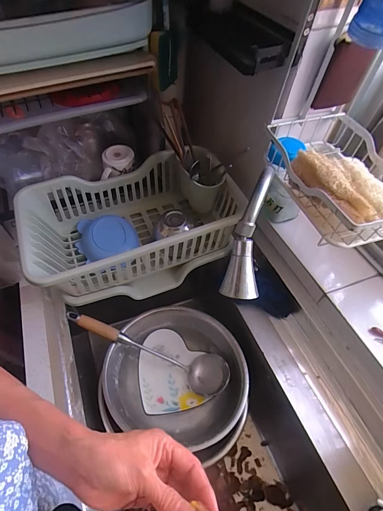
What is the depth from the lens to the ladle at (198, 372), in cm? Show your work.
Edge pixels: (66, 318), (228, 367)
True size across the view ≈ 36.1 cm
Apparent size = √((228 − 66)² + (367 − 318)²) = 169 px
Focal length ≈ 300 px
Depth = focal length × true size ÷ apparent size = 300 × 36.1 ÷ 169 = 64.1 cm
